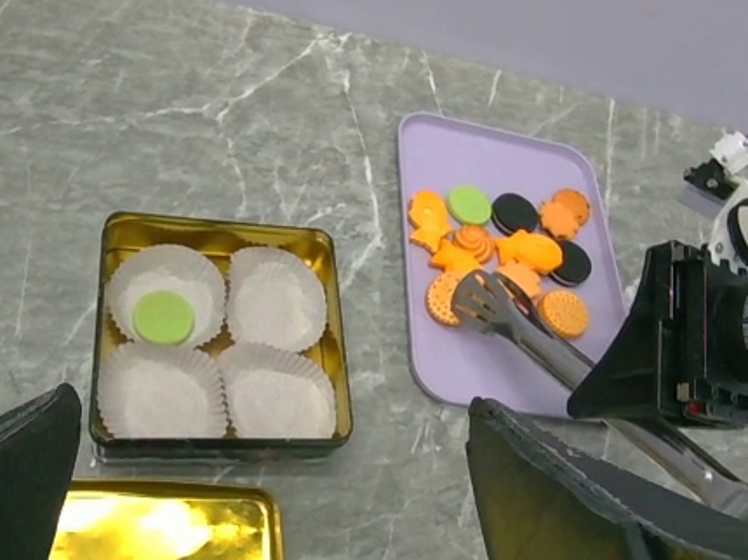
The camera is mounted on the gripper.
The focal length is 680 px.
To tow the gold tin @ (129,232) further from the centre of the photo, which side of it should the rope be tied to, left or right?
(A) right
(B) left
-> B
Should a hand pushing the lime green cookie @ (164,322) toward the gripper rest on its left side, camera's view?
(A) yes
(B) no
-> A
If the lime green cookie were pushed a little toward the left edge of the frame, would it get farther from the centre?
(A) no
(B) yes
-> B
